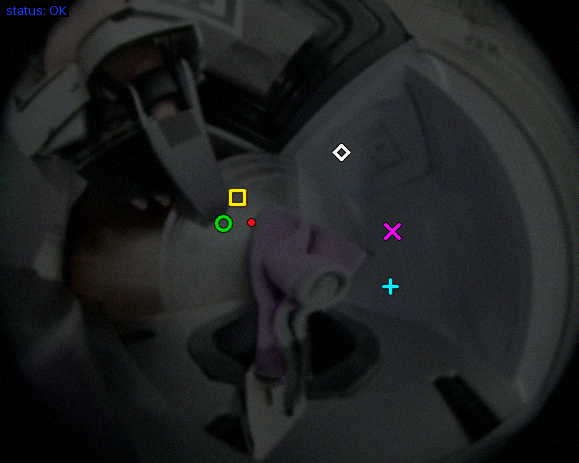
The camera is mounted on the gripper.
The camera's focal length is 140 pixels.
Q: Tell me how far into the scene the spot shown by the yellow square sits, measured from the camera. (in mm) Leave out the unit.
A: 127
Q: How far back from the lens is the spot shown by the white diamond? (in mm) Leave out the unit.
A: 205
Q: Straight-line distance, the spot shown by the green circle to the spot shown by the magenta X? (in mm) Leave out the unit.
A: 357
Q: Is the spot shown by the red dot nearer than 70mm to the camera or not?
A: No.
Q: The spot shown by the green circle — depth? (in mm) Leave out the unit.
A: 115
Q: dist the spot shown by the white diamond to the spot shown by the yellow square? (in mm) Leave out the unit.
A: 188
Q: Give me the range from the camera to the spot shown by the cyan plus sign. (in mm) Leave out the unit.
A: 266
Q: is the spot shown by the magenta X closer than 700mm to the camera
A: Yes.
